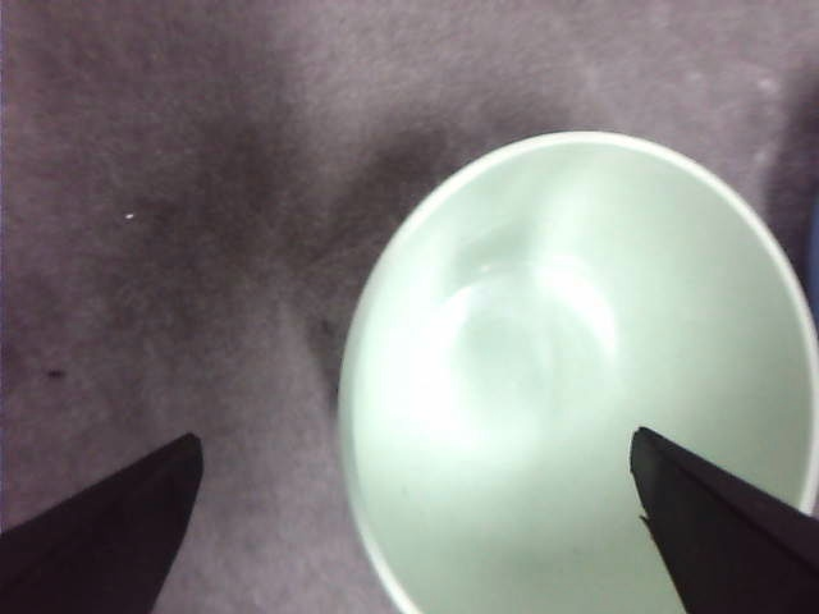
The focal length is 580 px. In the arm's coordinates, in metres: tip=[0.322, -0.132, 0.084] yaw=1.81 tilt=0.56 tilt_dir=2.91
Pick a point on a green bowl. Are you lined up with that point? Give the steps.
Green bowl: pixel (563, 384)
Where the gripper would land: (387, 434)
Gap right in the picture: about 0.066 m
Gap up in the picture: about 0.014 m
Picture right, in the arm's axes = (cos(yaw), sin(yaw)) = (cos(1.81), sin(1.81)) = (-0.237, 0.972)
Picture up, in the arm's axes = (-sin(yaw), cos(yaw)) = (-0.972, -0.237)
Move = gap right * picture right + gap up * picture up = 0.066 * (-0.237, 0.972) + 0.014 * (-0.972, -0.237) = (-0.029, 0.061) m
Target = tip + move = (0.322, -0.132) + (-0.029, 0.061) = (0.293, -0.071) m
Length of the move = sqrt((-0.029)^2 + 0.061^2) = 0.068 m
Lined up (within 0.02 m)? 0.068 >= 0.02, so no
